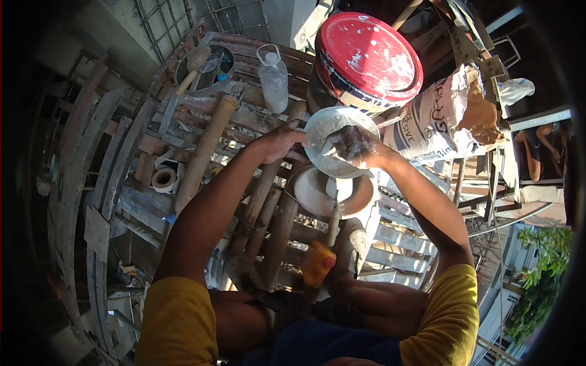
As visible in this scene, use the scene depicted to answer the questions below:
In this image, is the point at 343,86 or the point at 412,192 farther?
the point at 343,86

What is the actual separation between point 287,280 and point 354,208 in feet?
1.283

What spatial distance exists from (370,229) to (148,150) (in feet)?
2.948

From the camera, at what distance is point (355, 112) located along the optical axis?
15.27 inches

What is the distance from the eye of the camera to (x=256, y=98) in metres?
0.687

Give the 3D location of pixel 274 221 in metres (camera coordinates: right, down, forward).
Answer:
(-0.064, 0.129, 0.640)

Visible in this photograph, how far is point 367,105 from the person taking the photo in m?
0.425

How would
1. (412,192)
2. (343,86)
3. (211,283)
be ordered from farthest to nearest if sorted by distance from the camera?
(211,283)
(343,86)
(412,192)

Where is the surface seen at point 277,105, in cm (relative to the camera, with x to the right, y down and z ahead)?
(-5.4, -27.6, 61.8)

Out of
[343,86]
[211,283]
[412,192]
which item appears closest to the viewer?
[412,192]

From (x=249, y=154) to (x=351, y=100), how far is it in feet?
0.975

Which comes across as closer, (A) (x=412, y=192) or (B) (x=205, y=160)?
(A) (x=412, y=192)

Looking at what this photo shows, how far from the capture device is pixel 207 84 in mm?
591

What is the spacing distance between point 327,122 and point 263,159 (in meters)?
0.178

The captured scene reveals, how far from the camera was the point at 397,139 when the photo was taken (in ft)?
1.949

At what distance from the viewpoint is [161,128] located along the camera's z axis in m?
0.613

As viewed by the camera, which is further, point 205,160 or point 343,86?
point 205,160

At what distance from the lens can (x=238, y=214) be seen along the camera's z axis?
59.9 centimetres

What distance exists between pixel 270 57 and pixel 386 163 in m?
0.374

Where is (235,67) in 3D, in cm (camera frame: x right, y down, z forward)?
(-25.2, -51.0, 67.8)

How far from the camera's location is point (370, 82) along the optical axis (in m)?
0.358

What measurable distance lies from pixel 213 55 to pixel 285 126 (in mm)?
609

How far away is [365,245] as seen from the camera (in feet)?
1.873
